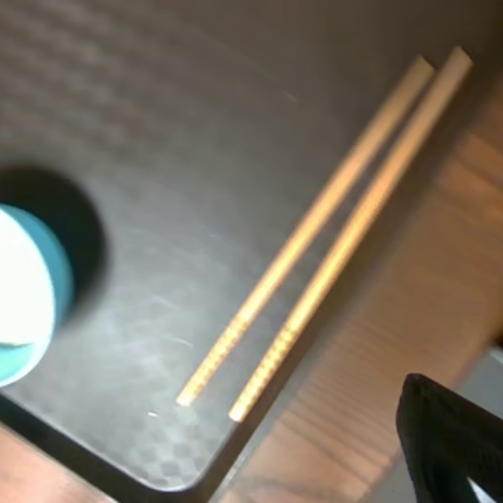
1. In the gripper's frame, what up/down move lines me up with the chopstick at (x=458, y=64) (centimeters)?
You'd move 6.2 cm up.
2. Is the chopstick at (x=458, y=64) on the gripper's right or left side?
It's right for the chopstick at (x=458, y=64).
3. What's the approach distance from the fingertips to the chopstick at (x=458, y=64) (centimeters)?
Estimated 17.4 cm.
